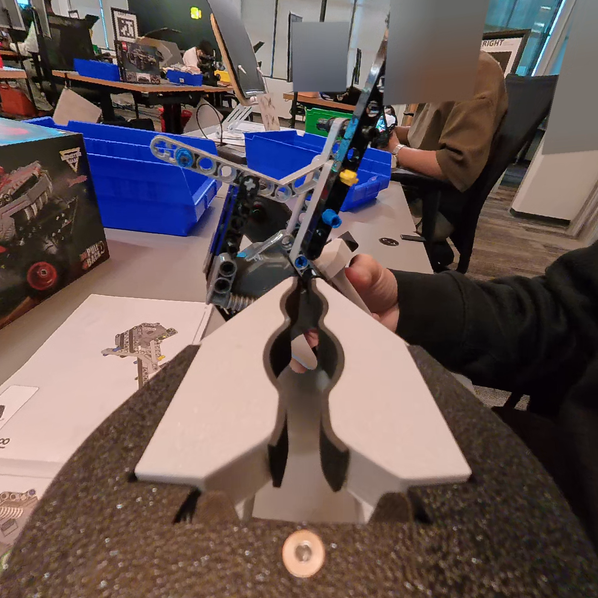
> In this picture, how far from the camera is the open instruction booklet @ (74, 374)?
Approximately 274mm.
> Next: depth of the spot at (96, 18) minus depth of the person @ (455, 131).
Approximately 3415mm.
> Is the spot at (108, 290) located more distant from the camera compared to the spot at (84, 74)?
No.
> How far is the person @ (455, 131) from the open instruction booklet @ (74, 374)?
Approximately 1091mm.
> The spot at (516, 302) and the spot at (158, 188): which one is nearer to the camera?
The spot at (516, 302).
